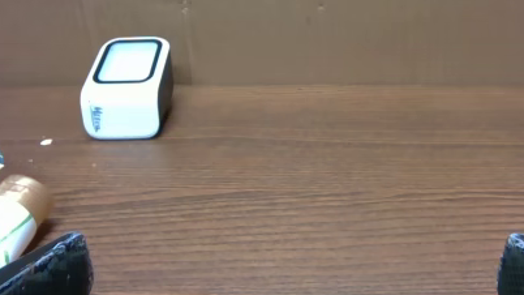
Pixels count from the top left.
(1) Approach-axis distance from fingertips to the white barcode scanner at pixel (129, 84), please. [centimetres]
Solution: approximately 38.3 cm
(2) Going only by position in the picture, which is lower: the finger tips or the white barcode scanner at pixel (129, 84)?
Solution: the finger tips
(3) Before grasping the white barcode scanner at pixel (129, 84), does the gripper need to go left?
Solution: yes
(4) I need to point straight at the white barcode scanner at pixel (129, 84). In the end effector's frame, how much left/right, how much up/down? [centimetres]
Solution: left by 19.2 cm, down by 11.5 cm
